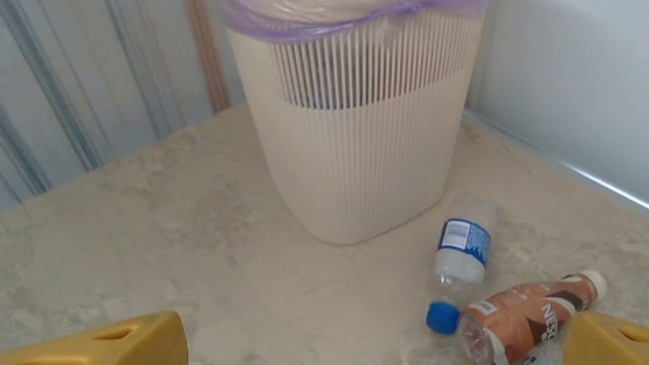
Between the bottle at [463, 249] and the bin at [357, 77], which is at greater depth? the bottle
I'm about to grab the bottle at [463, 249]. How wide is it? approximately 5.1cm
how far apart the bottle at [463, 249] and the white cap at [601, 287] approximately 14.4cm
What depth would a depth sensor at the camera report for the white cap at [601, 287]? approximately 46.2cm
